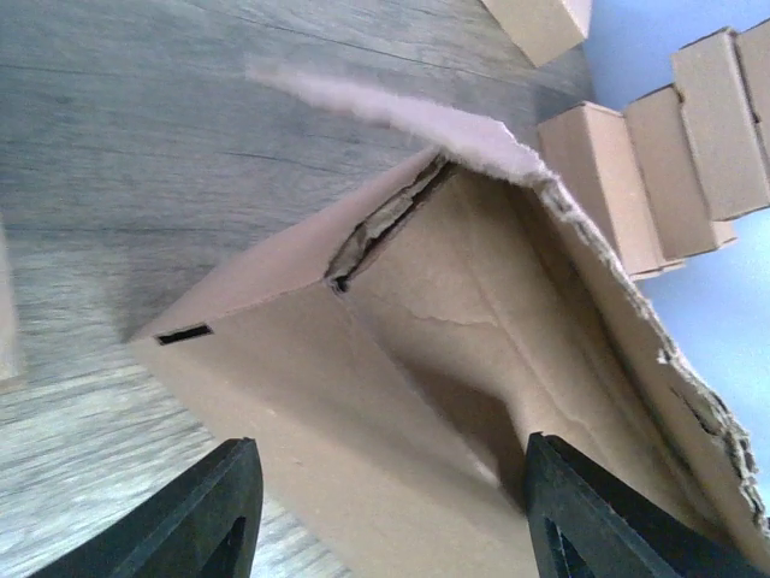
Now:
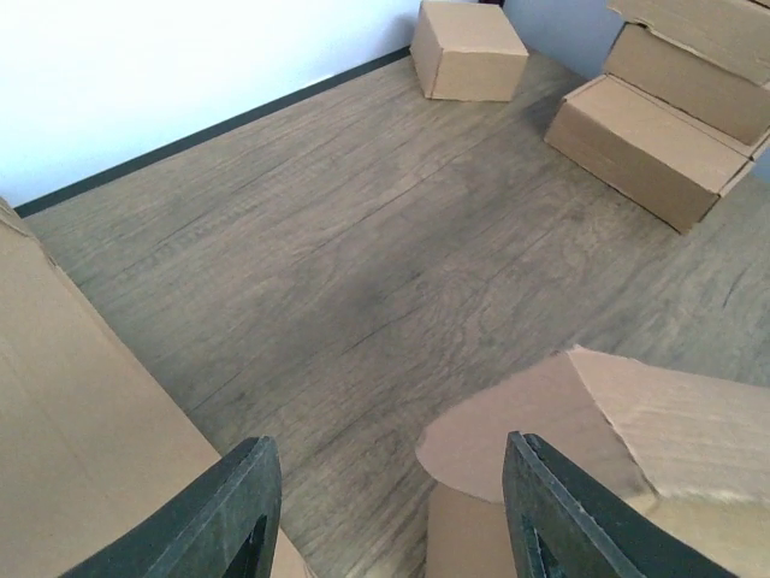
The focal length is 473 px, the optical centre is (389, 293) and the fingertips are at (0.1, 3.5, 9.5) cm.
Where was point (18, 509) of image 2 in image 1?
out of view
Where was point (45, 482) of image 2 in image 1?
out of view
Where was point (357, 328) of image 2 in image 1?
[261, 141]
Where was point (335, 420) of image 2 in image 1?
[167, 212]
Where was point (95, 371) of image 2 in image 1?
out of view
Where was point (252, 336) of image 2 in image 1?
[128, 48]
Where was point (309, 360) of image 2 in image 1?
[182, 129]
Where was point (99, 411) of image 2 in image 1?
out of view
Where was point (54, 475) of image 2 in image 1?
out of view
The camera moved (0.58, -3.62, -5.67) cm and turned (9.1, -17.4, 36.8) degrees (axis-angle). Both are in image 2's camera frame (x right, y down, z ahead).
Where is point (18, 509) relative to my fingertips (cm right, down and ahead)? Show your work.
Same point in image 1: out of view, so can't triangulate
Depth ≈ 25.2 cm
Right of the camera ≈ -20.1 cm
Down from the camera ≈ 11.7 cm
Offset = (right, down, depth) − fingertips = (-20.1, 11.7, 25.2) − (0.1, 3.5, 9.5) = (-20.2, 8.2, 15.7) cm
Would closing now pinch that exact spot? no
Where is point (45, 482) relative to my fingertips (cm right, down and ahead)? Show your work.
Same point in image 1: out of view, so can't triangulate
Depth ≈ 26.1 cm
Right of the camera ≈ -19.3 cm
Down from the camera ≈ 10.6 cm
Offset = (right, down, depth) − fingertips = (-19.3, 10.6, 26.1) − (0.1, 3.5, 9.5) = (-19.4, 7.1, 16.6) cm
Would closing now pinch that exact spot? no
